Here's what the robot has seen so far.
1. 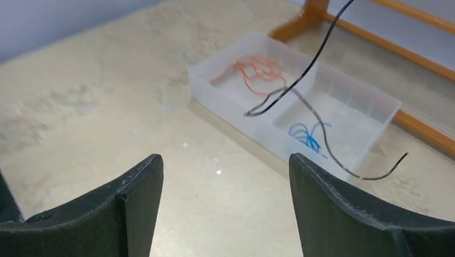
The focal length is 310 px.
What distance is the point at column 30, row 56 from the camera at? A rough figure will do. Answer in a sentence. The depth of the point at column 30, row 56 is 0.61m.
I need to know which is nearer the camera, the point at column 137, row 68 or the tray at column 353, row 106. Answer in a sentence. Between the point at column 137, row 68 and the tray at column 353, row 106, the one closer to the camera is the tray at column 353, row 106.
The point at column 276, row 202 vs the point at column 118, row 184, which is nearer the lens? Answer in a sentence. When the point at column 276, row 202 and the point at column 118, row 184 are compared by distance to the camera, the closer is the point at column 118, row 184.
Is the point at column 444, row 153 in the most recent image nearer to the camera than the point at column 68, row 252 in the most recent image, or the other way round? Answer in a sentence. Of the point at column 68, row 252 in the most recent image and the point at column 444, row 153 in the most recent image, the one in front from the camera's view is the point at column 68, row 252 in the most recent image.
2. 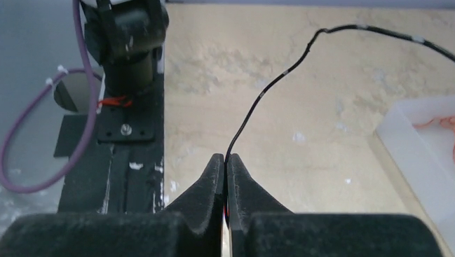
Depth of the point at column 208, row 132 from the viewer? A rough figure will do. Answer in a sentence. From where the picture was taken, the point at column 208, row 132 is about 0.41m away.
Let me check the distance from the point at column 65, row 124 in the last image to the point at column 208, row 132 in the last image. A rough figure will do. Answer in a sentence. The direct distance between the point at column 65, row 124 in the last image and the point at column 208, row 132 in the last image works out to 0.18m.
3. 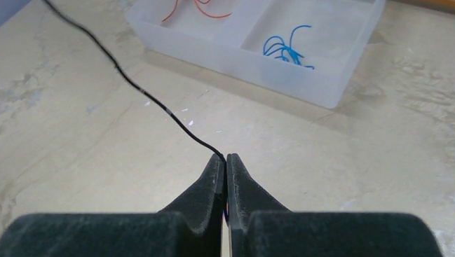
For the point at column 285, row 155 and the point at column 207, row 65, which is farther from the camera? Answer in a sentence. Between the point at column 285, row 155 and the point at column 207, row 65, the object deeper in the scene is the point at column 207, row 65.
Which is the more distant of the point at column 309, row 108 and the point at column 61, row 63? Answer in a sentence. Measured from the camera, the farther of the point at column 309, row 108 and the point at column 61, row 63 is the point at column 61, row 63.
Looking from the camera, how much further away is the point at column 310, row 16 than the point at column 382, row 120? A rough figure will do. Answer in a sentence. Relative to the point at column 382, row 120, the point at column 310, row 16 is further back by 0.09m.
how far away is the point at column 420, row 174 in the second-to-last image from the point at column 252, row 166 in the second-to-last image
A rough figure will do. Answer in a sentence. Measured point to point, the point at column 252, row 166 in the second-to-last image and the point at column 420, row 174 in the second-to-last image are 0.20m apart.
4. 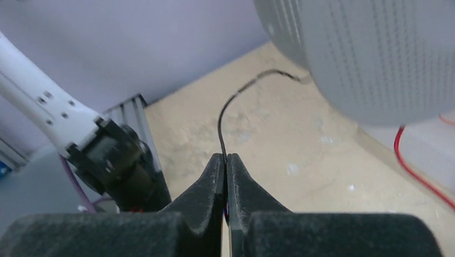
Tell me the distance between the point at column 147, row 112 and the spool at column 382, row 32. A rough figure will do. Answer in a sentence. The 3D distance between the point at column 147, row 112 and the spool at column 382, row 32 comes to 0.58m.
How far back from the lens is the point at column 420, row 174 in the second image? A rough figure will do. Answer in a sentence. Seen from the camera, the point at column 420, row 174 in the second image lies at a depth of 0.36m.
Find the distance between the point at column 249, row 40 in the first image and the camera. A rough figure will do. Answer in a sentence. The range from the camera to the point at column 249, row 40 in the first image is 0.57m.
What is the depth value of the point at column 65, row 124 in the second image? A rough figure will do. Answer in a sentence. The camera sees the point at column 65, row 124 in the second image at a depth of 0.38m.
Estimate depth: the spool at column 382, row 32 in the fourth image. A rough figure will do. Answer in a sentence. The depth of the spool at column 382, row 32 in the fourth image is 0.13m.
